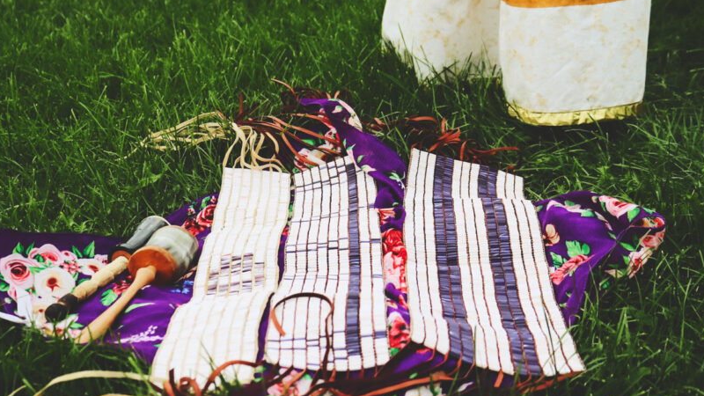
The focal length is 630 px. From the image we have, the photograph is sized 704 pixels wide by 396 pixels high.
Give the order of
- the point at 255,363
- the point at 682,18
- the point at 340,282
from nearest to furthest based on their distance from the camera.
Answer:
the point at 255,363 < the point at 340,282 < the point at 682,18

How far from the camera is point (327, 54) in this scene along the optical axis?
2.36 m

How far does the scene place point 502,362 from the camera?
3.62ft

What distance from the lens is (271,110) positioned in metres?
2.04

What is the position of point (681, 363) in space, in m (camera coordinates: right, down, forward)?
(0.61, 0.31, 1.18)

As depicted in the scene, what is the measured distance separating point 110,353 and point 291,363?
1.15 ft

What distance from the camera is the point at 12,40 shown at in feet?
8.57

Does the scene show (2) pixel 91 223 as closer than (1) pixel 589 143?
Yes

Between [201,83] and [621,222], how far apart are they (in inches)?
57.6

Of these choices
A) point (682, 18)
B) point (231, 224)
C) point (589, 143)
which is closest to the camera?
point (231, 224)

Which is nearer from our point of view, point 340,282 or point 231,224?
point 340,282

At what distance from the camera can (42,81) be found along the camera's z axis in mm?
2250

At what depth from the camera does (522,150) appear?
6.23ft

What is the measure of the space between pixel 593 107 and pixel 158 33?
186 cm

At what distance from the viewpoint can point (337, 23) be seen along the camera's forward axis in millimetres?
2647

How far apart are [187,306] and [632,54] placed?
1.33 metres

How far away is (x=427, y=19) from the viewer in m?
2.01

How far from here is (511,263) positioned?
1.38m

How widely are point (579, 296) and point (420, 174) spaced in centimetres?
53

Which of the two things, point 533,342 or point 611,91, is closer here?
point 533,342

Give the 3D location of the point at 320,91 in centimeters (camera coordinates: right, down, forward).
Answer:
(-11, -36, 212)

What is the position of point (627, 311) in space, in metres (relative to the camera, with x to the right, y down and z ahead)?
(0.56, 0.23, 1.29)

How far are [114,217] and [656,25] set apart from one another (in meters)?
2.47
